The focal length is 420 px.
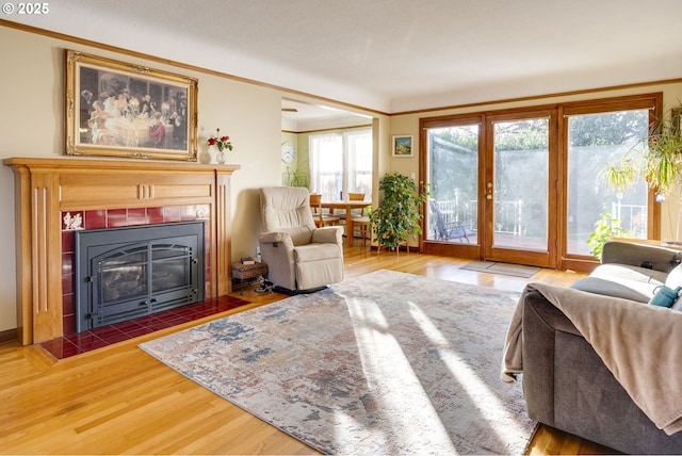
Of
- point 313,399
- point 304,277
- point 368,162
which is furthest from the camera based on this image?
point 368,162

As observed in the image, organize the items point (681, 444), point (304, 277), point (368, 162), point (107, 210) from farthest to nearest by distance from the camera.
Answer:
point (368, 162), point (304, 277), point (107, 210), point (681, 444)

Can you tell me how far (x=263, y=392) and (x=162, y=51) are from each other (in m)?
3.14

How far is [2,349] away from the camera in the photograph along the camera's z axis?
2828 mm

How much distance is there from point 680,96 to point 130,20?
553 cm

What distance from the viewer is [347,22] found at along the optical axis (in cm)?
353

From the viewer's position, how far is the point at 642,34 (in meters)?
3.81

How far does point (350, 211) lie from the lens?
740 cm

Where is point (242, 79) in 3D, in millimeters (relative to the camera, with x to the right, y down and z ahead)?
(-1050, -1584, 4480)

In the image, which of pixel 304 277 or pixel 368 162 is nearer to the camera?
pixel 304 277

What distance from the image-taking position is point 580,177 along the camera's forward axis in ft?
17.3

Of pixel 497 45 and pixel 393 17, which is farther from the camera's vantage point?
pixel 497 45

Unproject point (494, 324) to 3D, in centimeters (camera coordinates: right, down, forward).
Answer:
(121, 76, 330)

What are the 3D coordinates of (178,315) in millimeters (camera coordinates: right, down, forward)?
(-1369, 741, 3543)

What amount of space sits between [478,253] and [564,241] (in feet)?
3.82

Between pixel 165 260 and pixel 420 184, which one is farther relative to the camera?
pixel 420 184

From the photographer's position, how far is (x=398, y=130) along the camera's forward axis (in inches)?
268

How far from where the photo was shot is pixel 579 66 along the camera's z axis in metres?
4.86

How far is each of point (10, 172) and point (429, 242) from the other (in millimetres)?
5370

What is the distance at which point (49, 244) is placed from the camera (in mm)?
2977

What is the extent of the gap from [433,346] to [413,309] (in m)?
0.85

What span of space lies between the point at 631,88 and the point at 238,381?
5.24 m

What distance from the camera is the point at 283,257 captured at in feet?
13.5
